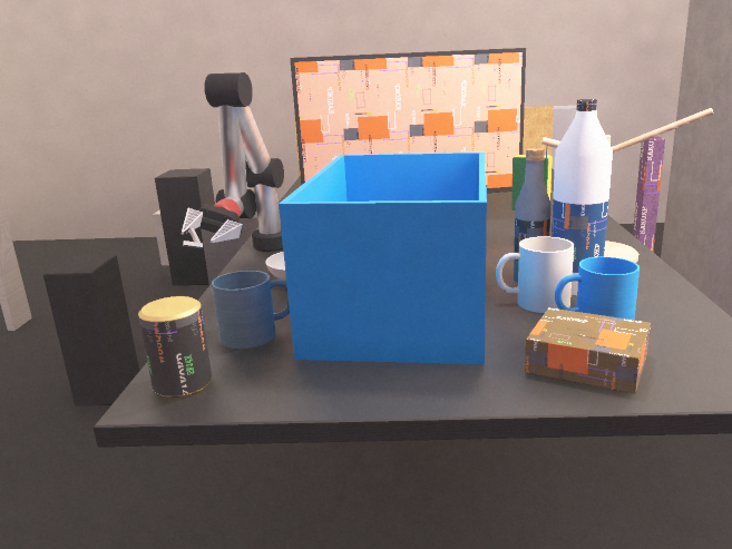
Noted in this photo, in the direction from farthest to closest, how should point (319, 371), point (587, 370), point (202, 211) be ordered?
point (202, 211) > point (319, 371) > point (587, 370)

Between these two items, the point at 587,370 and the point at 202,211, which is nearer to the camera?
the point at 587,370

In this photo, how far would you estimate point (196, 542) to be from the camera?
1700mm

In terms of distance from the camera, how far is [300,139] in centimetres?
136.7

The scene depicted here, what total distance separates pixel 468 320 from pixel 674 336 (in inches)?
12.22

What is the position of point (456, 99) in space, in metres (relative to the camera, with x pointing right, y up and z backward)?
(0.196, 0.381, -1.371)

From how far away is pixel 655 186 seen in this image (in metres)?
2.265

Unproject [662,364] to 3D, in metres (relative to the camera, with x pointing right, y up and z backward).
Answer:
(0.384, -0.117, -0.803)

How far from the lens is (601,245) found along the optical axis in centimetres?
101.7

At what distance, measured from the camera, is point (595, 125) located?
967 millimetres

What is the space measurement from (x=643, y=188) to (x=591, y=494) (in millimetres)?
1135

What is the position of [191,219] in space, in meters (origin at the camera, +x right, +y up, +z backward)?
(-0.315, 0.098, -1.153)

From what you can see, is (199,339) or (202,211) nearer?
(199,339)

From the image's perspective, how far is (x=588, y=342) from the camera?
769 mm

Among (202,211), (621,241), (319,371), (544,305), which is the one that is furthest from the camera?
(621,241)

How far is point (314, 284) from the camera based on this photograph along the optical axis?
0.833 meters

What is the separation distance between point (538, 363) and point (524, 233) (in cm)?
33.8

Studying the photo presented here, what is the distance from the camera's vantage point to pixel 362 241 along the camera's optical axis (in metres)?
0.802

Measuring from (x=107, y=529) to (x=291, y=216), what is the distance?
138.6 cm

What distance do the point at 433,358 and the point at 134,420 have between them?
0.378 m

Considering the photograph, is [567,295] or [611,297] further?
[567,295]

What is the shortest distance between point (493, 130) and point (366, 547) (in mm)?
1097

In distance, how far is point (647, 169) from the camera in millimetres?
2247
